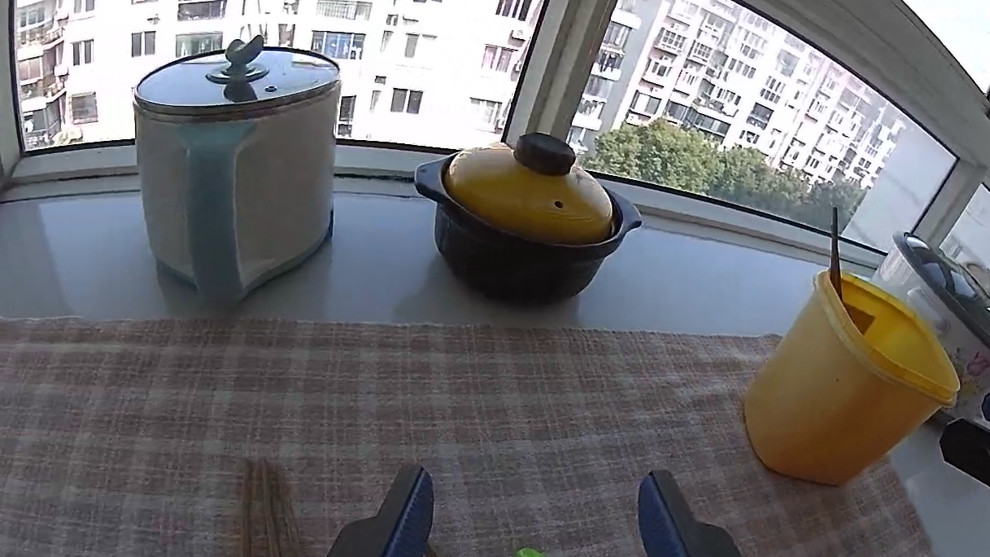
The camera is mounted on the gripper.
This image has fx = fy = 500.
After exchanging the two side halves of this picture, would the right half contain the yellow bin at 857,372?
no
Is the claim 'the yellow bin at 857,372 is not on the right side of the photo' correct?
no
